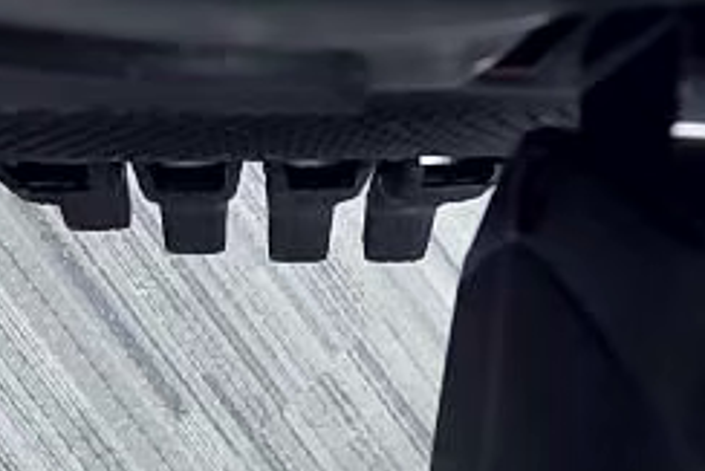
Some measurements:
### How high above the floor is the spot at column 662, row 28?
57.4 cm

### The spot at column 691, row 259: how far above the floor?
57.6 cm

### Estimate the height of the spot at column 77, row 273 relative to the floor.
0.0 cm

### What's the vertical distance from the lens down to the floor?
60.8 cm

